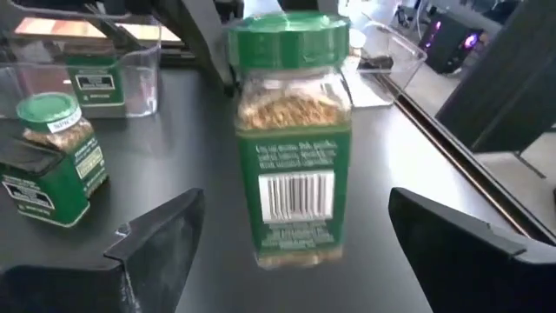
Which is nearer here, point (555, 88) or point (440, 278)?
point (440, 278)

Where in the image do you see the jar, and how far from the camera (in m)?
(291, 130), 0.095 m

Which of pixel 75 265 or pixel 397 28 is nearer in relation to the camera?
pixel 75 265

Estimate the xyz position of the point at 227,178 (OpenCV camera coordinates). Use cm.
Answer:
(-6.3, 3.1, 36.4)

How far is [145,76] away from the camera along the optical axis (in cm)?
38.2

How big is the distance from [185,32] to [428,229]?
4.57 inches

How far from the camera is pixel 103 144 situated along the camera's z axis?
367mm

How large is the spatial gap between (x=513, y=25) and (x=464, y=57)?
1.944m

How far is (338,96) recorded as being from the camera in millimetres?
93

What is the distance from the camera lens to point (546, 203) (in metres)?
1.780

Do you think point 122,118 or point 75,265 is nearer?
point 75,265

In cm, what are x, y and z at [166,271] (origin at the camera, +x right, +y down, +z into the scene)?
(-3.0, 3.2, 7.6)

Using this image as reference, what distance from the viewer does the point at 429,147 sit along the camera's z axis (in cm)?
49.7

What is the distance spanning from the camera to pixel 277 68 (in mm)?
88

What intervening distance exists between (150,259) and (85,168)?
0.272 metres

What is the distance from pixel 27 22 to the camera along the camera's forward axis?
484 millimetres

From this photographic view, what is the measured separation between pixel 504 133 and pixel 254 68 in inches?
88.86

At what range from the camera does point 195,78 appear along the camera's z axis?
51.8 centimetres
